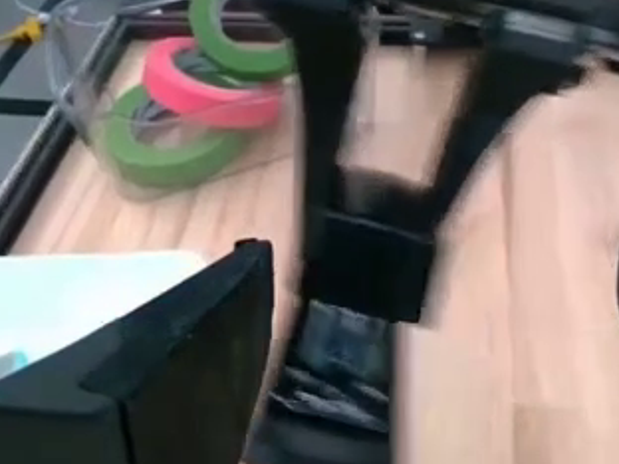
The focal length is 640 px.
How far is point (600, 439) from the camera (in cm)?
39.6
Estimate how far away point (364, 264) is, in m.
0.17
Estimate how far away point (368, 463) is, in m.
0.14
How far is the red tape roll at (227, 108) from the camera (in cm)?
53.7
